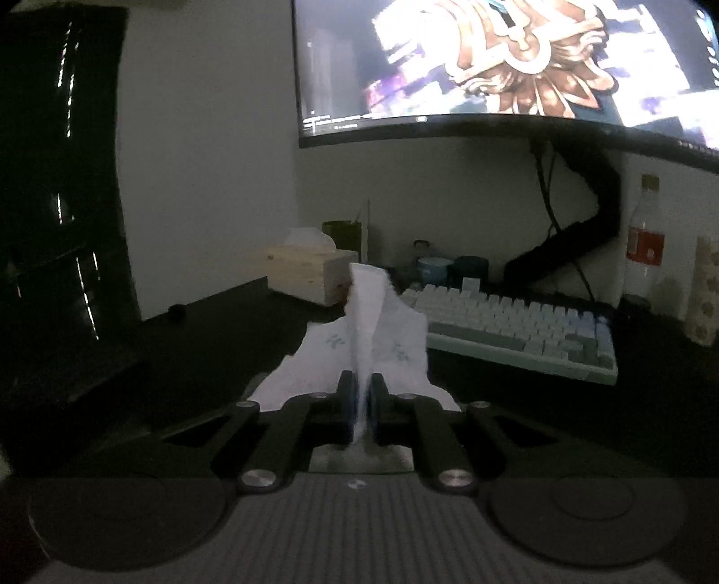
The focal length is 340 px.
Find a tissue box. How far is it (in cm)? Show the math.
Location: (315, 274)
Opposite edges: (305, 299), (313, 247)
Size in the image = √((313 - 305)² + (299 - 247)²) = 53 px
Physical size ≈ 8.5 cm
Distance = focal length × physical size / size in the image = 340 × 8.5 / 53 = 54.5 cm
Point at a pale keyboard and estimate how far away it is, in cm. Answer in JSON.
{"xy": [562, 341], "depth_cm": 33.7}
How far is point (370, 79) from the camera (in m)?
0.365
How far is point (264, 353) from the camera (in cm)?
38.5
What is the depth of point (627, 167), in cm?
40.0
